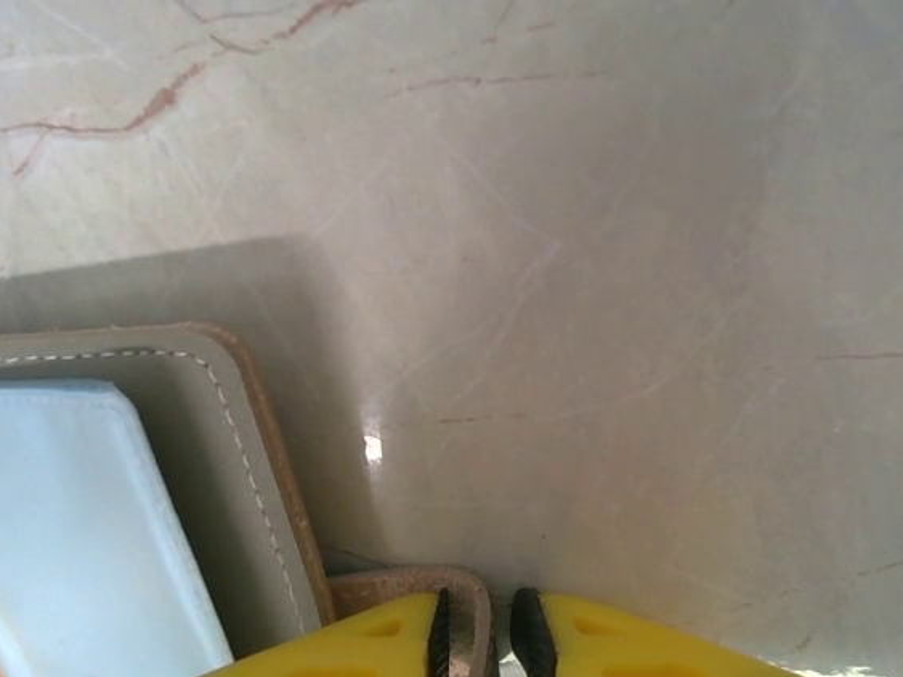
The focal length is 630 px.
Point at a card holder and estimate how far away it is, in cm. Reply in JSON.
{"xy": [215, 466], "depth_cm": 8.0}
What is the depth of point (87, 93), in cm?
7.4
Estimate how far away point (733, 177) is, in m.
0.063
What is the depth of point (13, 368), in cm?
8.3
